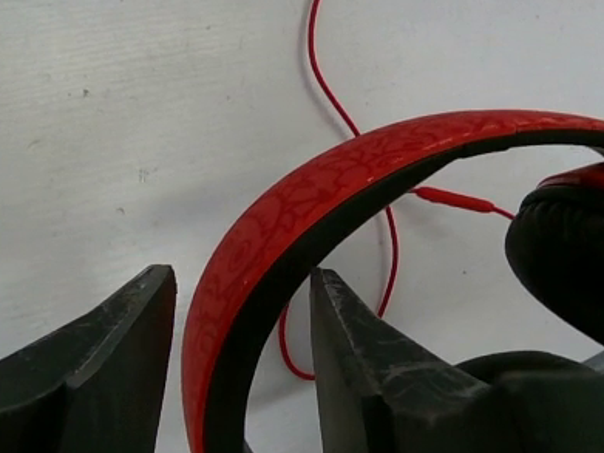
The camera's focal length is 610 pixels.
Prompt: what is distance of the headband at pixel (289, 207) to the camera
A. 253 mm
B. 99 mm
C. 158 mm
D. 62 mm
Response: C.

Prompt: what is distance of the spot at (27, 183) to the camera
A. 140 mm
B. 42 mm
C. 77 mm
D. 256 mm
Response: D.

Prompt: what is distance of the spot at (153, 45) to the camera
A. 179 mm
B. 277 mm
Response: B.

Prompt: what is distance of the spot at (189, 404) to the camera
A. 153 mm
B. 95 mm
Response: A.

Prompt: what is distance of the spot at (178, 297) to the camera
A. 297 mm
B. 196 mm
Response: A.

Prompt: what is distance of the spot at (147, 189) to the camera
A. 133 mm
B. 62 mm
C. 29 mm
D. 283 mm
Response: D.

